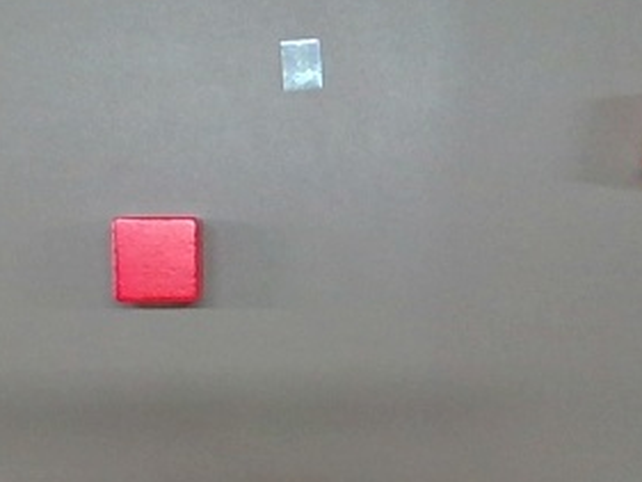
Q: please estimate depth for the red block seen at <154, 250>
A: It's 20.0 in away.
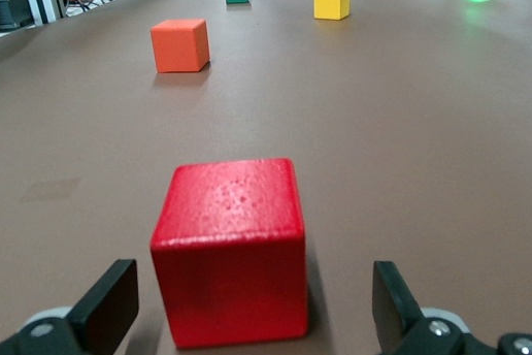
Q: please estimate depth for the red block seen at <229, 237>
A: It's 5.0 in away.
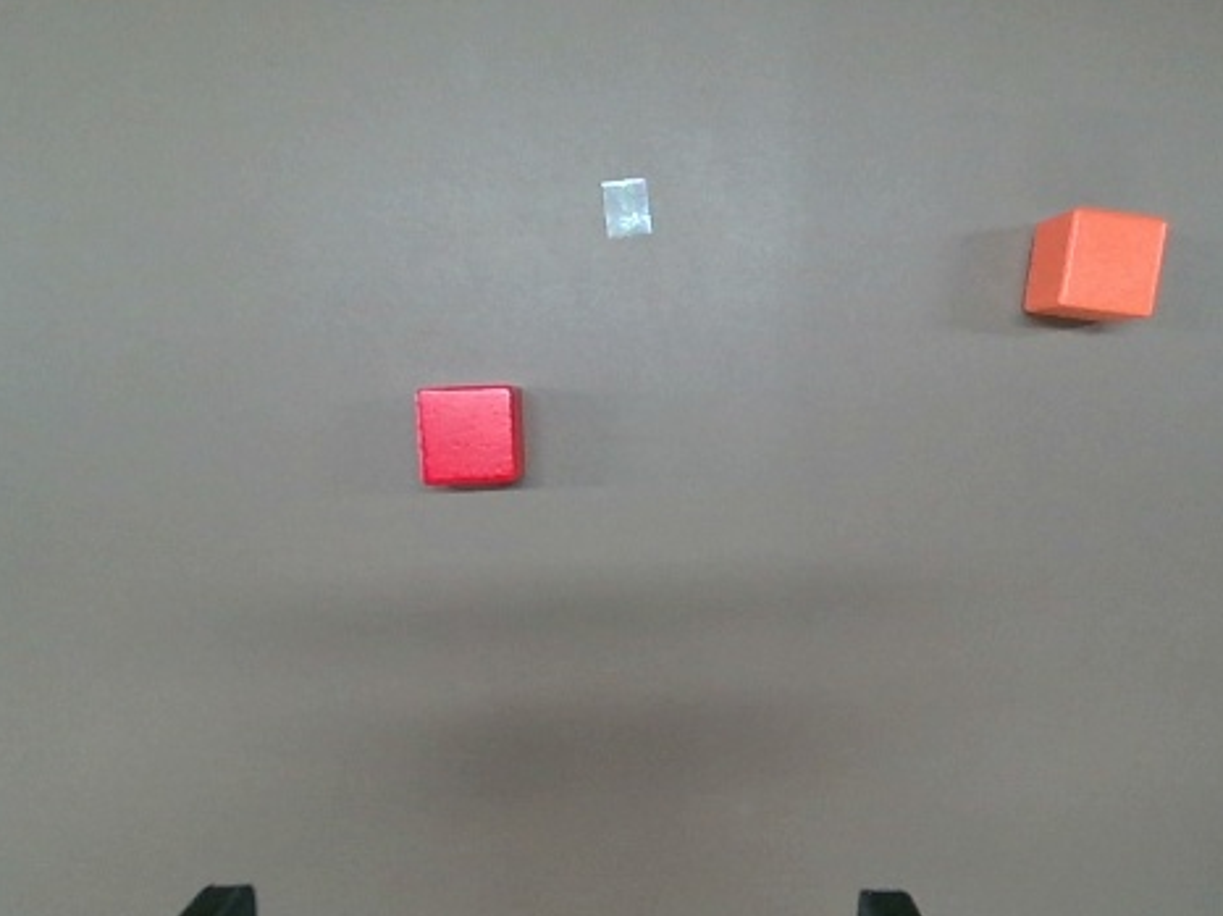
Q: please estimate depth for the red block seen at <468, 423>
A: It's 20.3 in away.
